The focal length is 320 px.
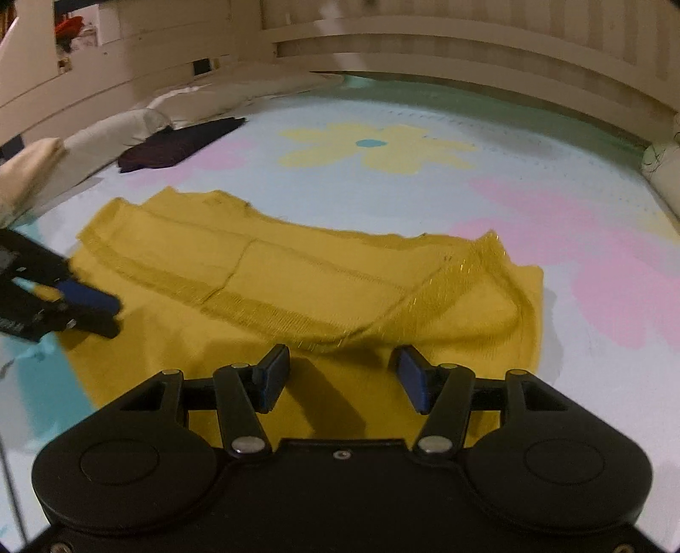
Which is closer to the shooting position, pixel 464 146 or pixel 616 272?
pixel 616 272

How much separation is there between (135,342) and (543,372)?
24.6 cm

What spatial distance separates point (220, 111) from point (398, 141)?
0.55 meters

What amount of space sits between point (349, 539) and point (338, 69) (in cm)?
120.5

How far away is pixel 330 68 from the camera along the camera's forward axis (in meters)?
0.96

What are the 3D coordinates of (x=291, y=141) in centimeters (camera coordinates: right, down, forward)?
(-9.1, -23.6, 49.5)

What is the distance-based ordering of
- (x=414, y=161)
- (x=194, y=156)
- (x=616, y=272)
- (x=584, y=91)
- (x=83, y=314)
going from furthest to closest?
(x=584, y=91) > (x=194, y=156) > (x=414, y=161) > (x=616, y=272) > (x=83, y=314)

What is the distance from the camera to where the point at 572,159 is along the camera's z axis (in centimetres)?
44.2

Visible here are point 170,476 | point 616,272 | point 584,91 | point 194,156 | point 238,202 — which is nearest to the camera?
point 170,476

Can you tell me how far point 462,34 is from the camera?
2.246ft

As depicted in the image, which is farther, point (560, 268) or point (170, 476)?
point (560, 268)

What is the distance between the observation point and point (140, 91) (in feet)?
2.41

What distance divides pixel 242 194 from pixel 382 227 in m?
0.18

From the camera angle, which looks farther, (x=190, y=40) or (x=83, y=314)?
(x=190, y=40)

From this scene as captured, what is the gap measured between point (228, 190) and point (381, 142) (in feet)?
0.82

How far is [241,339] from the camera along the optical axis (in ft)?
0.52

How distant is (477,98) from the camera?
2.446 ft

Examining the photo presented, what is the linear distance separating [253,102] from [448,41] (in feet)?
2.08

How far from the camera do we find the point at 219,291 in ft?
0.60

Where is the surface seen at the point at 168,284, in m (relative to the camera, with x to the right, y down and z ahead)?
(-0.118, 0.002, 0.188)

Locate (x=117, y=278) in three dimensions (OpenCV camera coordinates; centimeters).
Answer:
(-18.3, -0.2, 20.7)

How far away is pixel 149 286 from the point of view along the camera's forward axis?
190mm

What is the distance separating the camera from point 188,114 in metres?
0.66
